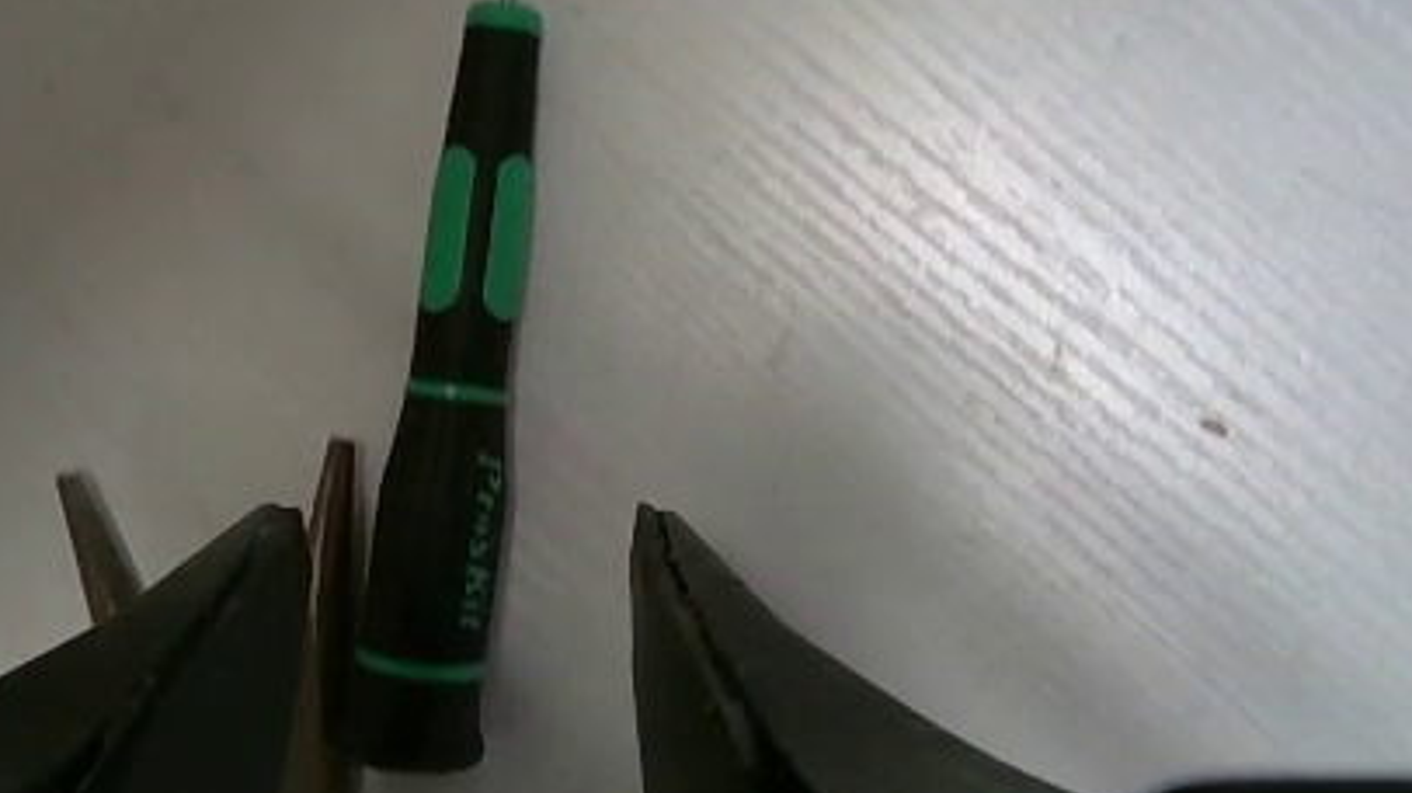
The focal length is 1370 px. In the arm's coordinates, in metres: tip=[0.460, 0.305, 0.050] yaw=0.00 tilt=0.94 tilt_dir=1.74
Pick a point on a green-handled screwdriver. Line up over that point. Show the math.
Green-handled screwdriver: at (408, 704)
Going straight down, the gripper lands at: (531, 526)
Offset right in the picture ≈ -0.013 m
Offset up in the picture ≈ -0.022 m
Picture right, in the arm's axes = (cos(yaw), sin(yaw)) = (cos(0.00), sin(0.00)) = (1.000, 0.000)
Picture up, in the arm's axes = (-sin(yaw), cos(yaw)) = (0.000, 1.000)
Move = offset right × picture right + offset up × picture up = -0.013 × (1.000, 0.000) + (-0.022) × (0.000, 1.000) = (-0.013, -0.022) m
New position = tip + move = (0.460, 0.305) + (-0.013, -0.022) = (0.447, 0.283) m
Distance to move = √((-0.013)² + (-0.022)²) = 0.026 m
Lined up before moving (within 0.02 m)? 0.026 ≥ 0.02, so no
